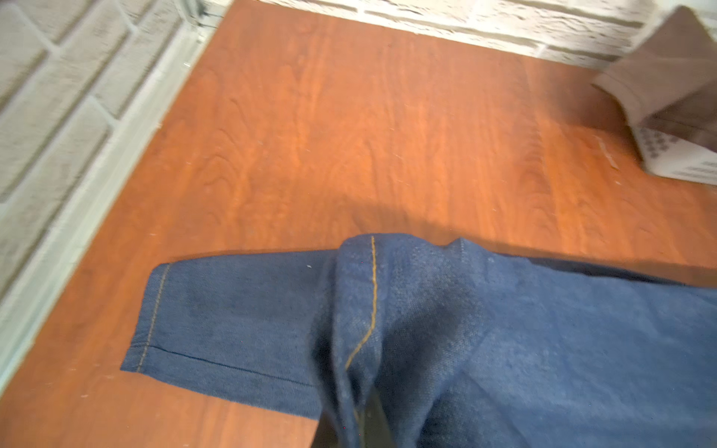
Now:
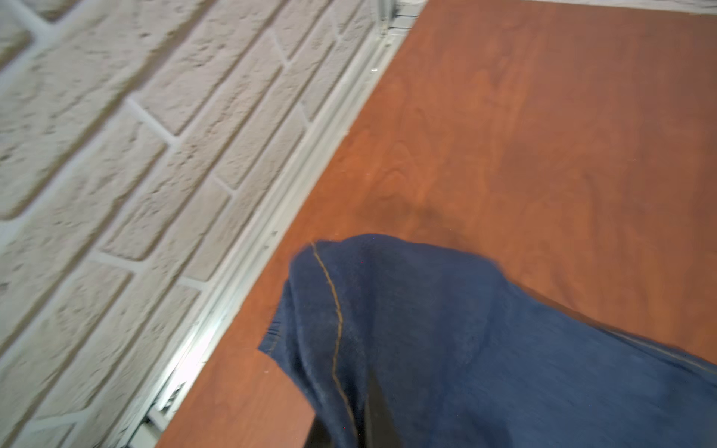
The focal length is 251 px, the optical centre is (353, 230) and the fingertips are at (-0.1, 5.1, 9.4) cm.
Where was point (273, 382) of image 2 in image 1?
[96, 403]
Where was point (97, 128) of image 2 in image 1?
out of view
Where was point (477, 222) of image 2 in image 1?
[294, 189]
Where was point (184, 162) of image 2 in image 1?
out of view
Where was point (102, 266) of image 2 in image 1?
out of view
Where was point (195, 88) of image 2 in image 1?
out of view
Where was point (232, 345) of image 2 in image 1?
[28, 386]
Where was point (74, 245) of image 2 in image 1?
out of view
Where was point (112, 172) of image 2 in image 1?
out of view
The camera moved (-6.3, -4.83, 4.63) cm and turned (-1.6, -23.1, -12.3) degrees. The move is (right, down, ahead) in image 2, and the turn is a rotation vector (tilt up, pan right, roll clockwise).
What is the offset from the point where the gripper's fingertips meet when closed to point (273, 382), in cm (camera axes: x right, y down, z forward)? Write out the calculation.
Match in image 1: (96, 403)
Lens distortion: small
Corrected for the turn = (96, 403) rotated by (1.6, 23.1, 12.3) degrees = (230, 317)
Disparity in y = 317 - 382 = -65 px
Pixels from centre = 317 - 230 = 87 px
Depth = (focal length * move down - pixels from centre * move ahead) / disparity = (251 * (-4.83) - 87 * 4.63) / (-65) = (-1212.33 - 402.81) / (-65) = -1615.14 / (-65) = 24.8 cm
Right of the camera: about -7.9 cm
Down from the camera: about 14.0 cm
Offset = (right, down, depth) - fingertips = (-7.9, 14.0, 24.8) - (-0.1, 5.1, 9.4) = (-7.8, 8.9, 15.4) cm
Between the fingers? no
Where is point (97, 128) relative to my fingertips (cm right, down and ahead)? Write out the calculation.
Match in image 1: out of view, so can't triangulate
Depth by eye: about 18.5 cm
Right of the camera: about -18.9 cm
Down from the camera: about -7.1 cm
Offset = (right, down, depth) - fingertips = (-18.9, -7.1, 18.5) - (-0.1, 5.1, 9.4) = (-18.8, -12.2, 9.1) cm
Between the fingers? no
